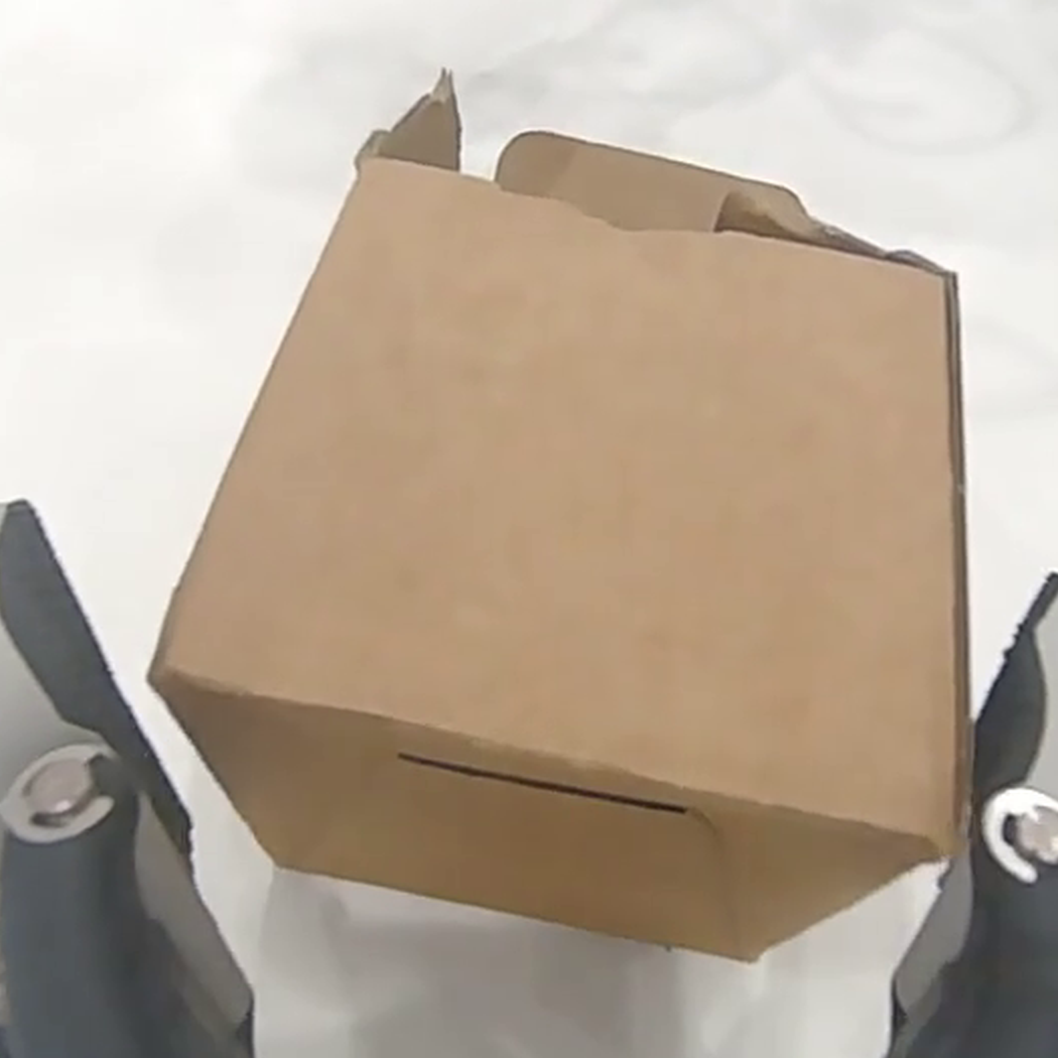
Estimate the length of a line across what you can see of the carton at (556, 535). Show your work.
Actual size ≈ 8.0 cm
Opposite edges: (242, 435), (968, 667)
Apparent size = sqrt((968 - 242)^2 + (667 - 435)^2) = 762 px
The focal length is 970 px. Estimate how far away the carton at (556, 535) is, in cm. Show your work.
Depth = focal length * actual size / apparent size = 970 * 8.0 / 762 = 10.2 cm
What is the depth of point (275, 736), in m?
0.098
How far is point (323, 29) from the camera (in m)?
0.275
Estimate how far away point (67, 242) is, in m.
0.224
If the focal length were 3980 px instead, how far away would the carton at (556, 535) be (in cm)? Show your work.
Depth = focal length * actual size / apparent size = 3980 * 8.0 / 762 = 41.8 cm
